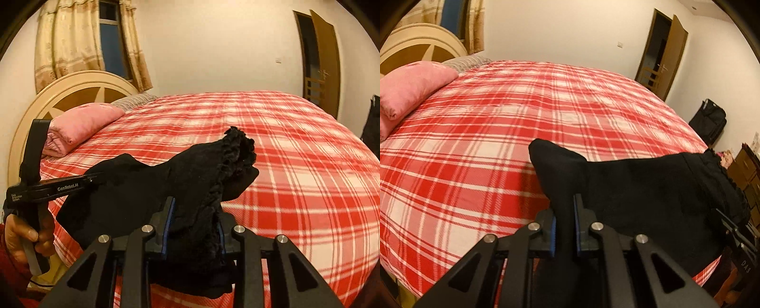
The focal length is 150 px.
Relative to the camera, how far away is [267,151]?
0.35m

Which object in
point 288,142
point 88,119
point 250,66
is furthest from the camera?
point 250,66

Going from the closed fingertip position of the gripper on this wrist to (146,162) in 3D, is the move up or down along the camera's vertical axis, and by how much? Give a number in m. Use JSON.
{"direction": "up", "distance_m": 0.039}

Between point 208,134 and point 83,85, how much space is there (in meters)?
1.31

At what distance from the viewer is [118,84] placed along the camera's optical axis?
4.431ft

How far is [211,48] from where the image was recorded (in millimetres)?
1632

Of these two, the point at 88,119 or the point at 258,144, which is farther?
the point at 88,119

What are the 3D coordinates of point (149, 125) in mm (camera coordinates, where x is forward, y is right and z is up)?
(661, -201, 182)

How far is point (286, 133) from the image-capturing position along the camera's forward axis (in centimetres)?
41.8

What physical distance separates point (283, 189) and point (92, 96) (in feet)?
5.17

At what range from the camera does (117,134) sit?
653 millimetres

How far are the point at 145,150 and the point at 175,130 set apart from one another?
0.543 ft

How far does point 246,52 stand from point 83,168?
7.700 feet

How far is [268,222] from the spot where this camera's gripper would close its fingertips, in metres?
0.14

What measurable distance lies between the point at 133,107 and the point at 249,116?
1.00 metres

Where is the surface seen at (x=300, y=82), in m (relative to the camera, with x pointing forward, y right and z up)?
(1.572, 1.739, 1.284)

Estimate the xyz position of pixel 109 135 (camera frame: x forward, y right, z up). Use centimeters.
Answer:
(67.5, -43.2, 14.9)

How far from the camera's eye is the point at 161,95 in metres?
2.05

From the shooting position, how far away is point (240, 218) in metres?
0.20

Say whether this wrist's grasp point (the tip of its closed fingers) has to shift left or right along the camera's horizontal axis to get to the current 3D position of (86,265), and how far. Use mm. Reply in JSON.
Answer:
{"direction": "left", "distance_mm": 53}

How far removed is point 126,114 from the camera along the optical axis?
99.7cm

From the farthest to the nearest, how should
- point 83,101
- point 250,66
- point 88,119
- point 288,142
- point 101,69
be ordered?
point 250,66
point 101,69
point 83,101
point 88,119
point 288,142

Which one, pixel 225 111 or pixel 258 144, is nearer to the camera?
pixel 258 144

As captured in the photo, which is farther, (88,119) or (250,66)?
(250,66)

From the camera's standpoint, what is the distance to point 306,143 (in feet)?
1.16

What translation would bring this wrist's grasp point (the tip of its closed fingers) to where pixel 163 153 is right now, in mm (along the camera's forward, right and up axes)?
(299, -83, 66)

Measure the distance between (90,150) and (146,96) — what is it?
1.01 metres
